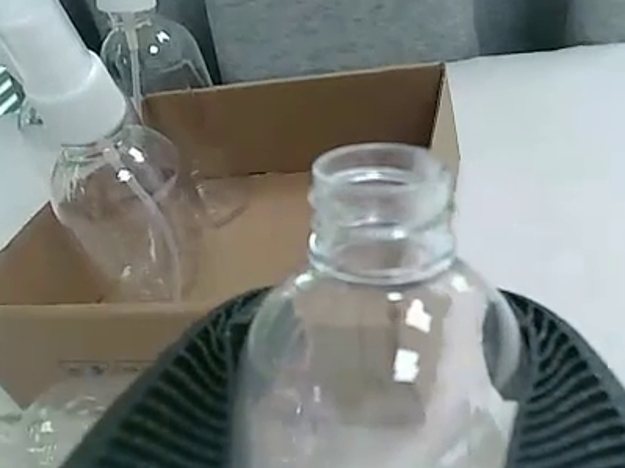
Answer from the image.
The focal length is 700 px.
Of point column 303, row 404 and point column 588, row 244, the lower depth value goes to point column 303, row 404.
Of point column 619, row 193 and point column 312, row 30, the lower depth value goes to point column 619, row 193.
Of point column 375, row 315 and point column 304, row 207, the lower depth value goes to point column 375, row 315.
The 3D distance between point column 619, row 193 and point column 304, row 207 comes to 6in.
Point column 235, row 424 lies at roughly 4in from the camera.
